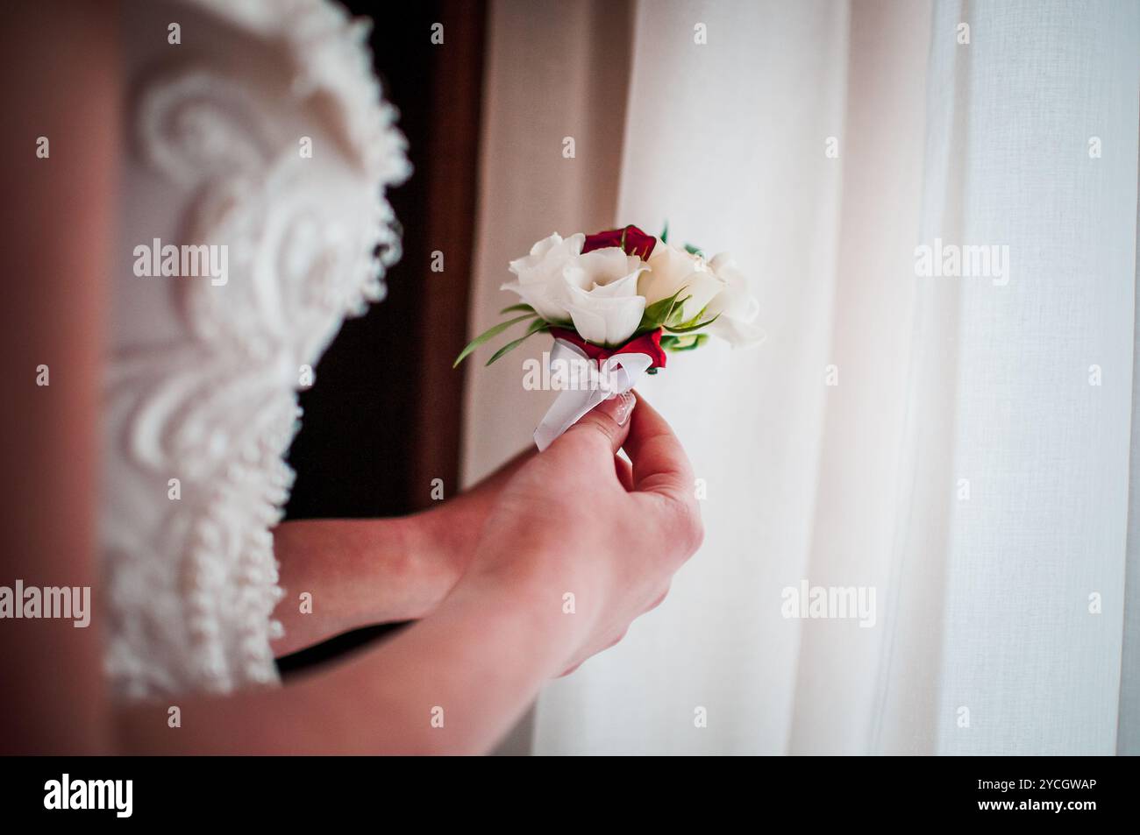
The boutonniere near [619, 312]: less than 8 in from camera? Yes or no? no
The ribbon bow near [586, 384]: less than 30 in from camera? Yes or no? yes
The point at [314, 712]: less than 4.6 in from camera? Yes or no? no
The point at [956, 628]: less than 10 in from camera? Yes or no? no
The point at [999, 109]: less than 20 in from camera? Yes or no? yes
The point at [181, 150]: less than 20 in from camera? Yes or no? yes
